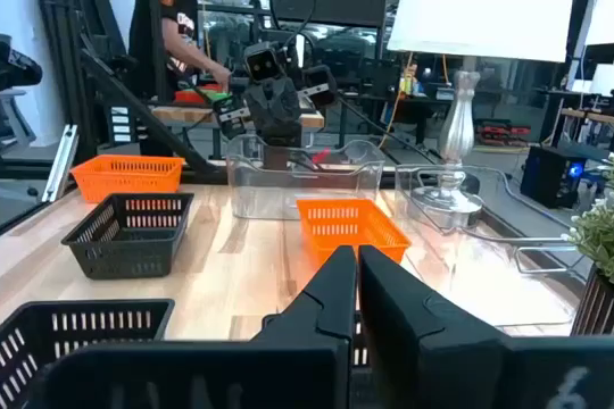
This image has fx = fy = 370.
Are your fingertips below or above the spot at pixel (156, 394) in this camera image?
Above.

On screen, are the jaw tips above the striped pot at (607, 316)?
Yes.

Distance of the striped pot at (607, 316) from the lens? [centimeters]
Roughly 23 centimetres.

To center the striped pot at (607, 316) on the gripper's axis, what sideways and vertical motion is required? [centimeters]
Right 16 centimetres, then down 9 centimetres.

